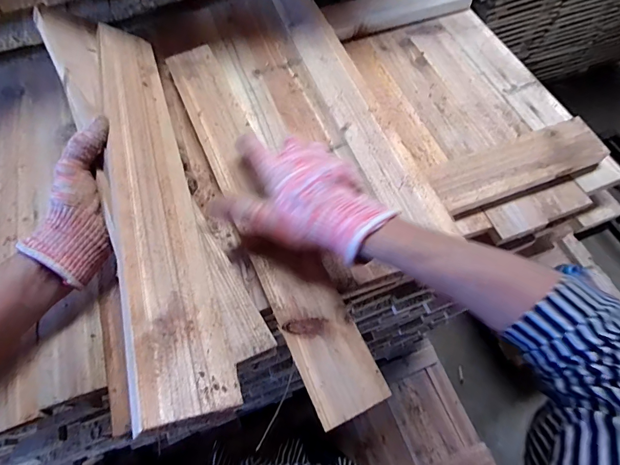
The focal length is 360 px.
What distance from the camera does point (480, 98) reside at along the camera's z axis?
505 mm

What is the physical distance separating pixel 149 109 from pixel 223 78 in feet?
0.418

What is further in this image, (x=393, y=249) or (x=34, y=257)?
(x=34, y=257)

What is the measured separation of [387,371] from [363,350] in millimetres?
1183

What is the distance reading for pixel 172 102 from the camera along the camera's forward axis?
0.471 metres

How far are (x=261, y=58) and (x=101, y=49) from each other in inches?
7.76

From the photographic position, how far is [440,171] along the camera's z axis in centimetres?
42.9

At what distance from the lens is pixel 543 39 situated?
2.256 meters

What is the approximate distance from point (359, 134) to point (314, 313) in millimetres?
229

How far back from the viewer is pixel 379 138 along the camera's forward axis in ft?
1.419

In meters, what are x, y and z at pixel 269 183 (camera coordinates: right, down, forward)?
(-0.037, -0.045, 0.330)

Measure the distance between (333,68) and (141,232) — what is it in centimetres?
34.7

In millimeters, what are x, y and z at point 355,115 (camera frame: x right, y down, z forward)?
(58, -146, 450)

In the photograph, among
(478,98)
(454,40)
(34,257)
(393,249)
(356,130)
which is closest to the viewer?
(393,249)

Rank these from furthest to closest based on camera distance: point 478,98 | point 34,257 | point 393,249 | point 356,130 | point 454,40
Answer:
point 454,40
point 478,98
point 356,130
point 34,257
point 393,249

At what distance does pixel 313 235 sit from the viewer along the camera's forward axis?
29.2 centimetres

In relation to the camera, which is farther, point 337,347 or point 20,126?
point 20,126

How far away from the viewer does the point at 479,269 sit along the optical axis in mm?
263

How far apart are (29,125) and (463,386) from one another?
2.006 meters

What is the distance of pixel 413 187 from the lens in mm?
400

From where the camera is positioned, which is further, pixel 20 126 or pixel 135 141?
pixel 20 126

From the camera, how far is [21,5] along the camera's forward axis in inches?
19.46

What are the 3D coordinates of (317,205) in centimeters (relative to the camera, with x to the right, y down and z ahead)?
(0.6, -2.2, 29.6)
